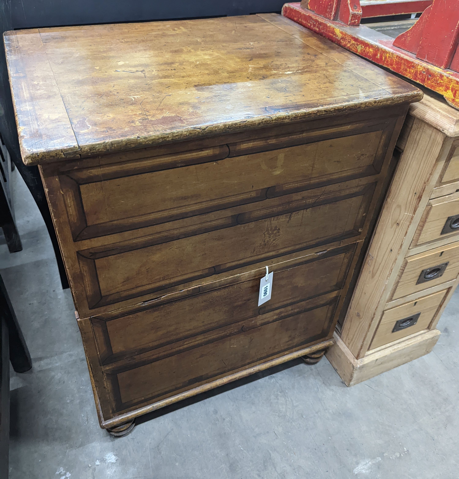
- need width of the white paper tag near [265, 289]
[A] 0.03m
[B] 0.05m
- A
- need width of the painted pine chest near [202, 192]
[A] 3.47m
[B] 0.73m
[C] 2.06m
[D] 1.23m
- B
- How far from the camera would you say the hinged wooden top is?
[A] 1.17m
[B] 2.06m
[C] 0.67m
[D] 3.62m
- A
